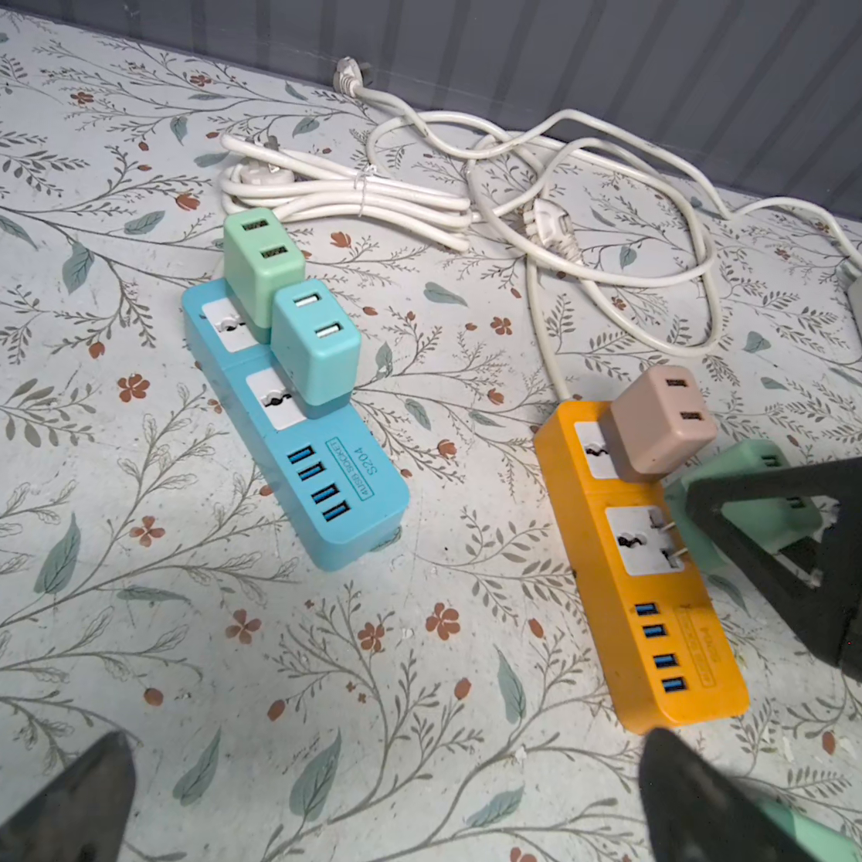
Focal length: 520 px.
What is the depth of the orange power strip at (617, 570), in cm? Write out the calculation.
Actual size ≈ 5.3 cm
Opposite edges: (578, 585), (681, 547)
Size in pixels = √((681 − 578)² + (585 − 547)²) = 110 px
Distance = focal length × actual size ÷ size in pixels = 520 × 5.3 ÷ 110 = 25.1 cm
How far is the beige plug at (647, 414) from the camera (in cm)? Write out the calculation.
Actual size ≈ 4.3 cm
Opposite edges: (630, 386), (679, 464)
Size in pixels = √((679 − 630)² + (464 − 386)²) = 92 px
Distance = focal length × actual size ÷ size in pixels = 520 × 4.3 ÷ 92 = 24.3 cm
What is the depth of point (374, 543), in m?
0.253
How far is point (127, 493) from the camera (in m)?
0.250
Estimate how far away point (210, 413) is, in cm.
28.1
